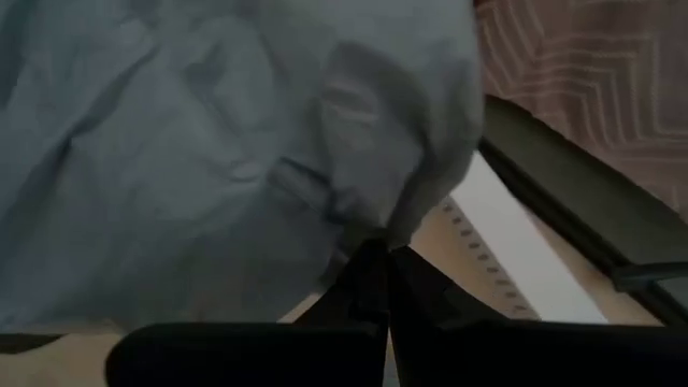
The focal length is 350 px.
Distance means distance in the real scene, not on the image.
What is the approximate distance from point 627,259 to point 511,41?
0.753 m

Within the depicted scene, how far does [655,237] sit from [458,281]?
3.768ft

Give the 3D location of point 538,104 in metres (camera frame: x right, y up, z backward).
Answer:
(0.591, 0.283, -1.073)

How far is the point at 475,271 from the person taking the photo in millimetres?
356

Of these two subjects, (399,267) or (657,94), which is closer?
(399,267)

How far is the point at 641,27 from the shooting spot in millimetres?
736

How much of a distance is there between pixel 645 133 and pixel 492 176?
87.0 cm

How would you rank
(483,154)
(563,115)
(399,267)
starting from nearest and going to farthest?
(399,267)
(483,154)
(563,115)

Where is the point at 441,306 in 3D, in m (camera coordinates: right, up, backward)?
(0.018, -0.021, -0.065)

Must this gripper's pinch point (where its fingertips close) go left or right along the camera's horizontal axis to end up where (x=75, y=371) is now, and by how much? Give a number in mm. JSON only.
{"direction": "left", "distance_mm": 254}

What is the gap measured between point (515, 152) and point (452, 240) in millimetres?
920

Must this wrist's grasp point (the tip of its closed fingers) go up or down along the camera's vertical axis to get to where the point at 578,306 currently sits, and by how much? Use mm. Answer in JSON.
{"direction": "down", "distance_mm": 79}

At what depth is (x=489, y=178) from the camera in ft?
1.080

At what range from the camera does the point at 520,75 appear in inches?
39.86

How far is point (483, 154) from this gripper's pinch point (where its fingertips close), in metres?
0.308

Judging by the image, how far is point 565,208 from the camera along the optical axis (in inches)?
14.68

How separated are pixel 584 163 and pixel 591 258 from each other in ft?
3.124

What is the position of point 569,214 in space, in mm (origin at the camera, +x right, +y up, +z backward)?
(238, -20, -371)

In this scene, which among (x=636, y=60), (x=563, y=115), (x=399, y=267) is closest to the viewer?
(x=399, y=267)

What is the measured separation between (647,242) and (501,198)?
1128mm

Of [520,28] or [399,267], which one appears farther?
[520,28]

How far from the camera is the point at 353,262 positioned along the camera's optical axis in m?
0.087

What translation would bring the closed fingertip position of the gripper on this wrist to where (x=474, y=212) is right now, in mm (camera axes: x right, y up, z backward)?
(106, 4, -210)

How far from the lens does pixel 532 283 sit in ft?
1.009

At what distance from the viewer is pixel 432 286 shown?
74 mm

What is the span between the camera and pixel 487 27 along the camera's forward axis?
3.000 ft
